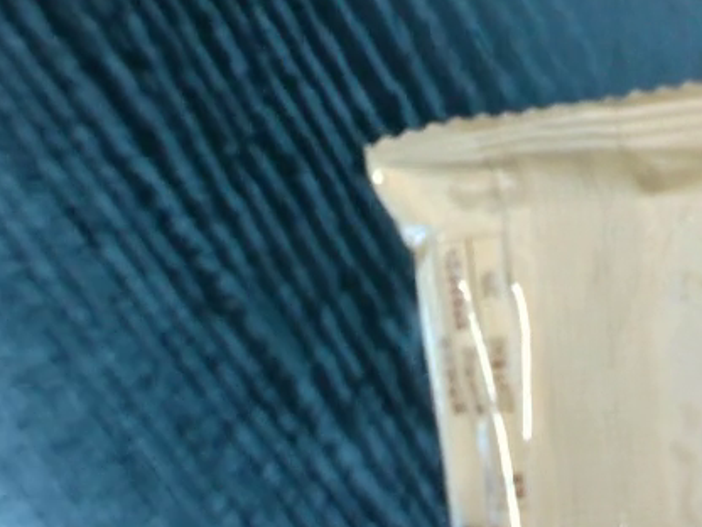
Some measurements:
**Question:** How far does the spot at (321, 461) lie from the point of view of this shot?
**Answer:** around 14.6 centimetres

**Question:** does the camera sit more than 8 centimetres from the spot at (213, 103)
**Answer:** yes

**Question:** Any idea how far the spot at (174, 31) is from the spot at (321, 461)?
**Answer:** around 6.4 centimetres

